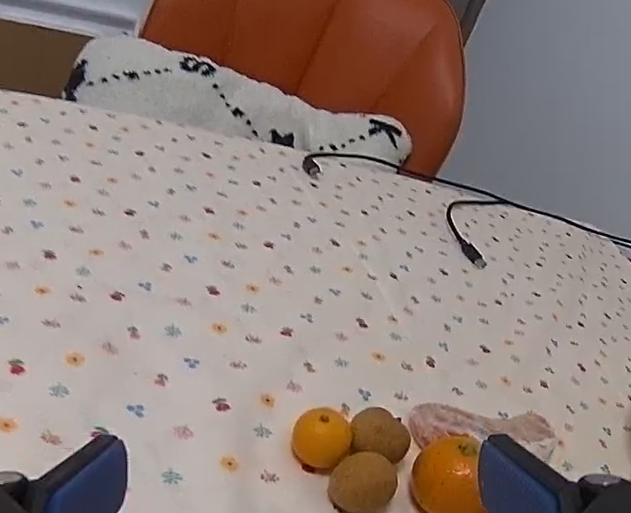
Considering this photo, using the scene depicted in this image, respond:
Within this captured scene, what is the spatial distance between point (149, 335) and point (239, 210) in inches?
6.13

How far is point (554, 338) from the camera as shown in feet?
1.482

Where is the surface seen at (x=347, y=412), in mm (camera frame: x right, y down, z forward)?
(15, 73, 304)

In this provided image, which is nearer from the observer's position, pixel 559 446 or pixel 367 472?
pixel 367 472

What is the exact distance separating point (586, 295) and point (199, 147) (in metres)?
0.356

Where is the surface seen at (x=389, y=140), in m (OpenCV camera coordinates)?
(0.101, -0.159, 0.883)

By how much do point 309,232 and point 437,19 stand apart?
0.615 meters

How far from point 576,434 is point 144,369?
0.255 m

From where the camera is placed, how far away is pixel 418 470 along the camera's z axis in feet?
0.867

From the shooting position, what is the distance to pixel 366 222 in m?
0.497

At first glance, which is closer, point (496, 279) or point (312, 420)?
point (312, 420)

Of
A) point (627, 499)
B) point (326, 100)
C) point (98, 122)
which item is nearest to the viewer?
point (627, 499)

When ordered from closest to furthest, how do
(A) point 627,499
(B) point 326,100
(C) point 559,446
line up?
1. (A) point 627,499
2. (C) point 559,446
3. (B) point 326,100

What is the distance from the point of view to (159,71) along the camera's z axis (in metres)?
0.817

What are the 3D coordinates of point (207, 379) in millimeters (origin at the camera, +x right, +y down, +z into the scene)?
(-48, 55, 286)

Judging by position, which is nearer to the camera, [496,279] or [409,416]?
[409,416]

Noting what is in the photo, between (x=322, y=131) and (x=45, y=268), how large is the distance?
2.015 ft

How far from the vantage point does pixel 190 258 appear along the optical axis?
1.193ft

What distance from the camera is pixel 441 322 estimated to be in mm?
411

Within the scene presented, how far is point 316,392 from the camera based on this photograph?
12.14 inches

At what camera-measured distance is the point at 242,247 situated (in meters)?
0.396

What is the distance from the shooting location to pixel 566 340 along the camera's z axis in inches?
17.99
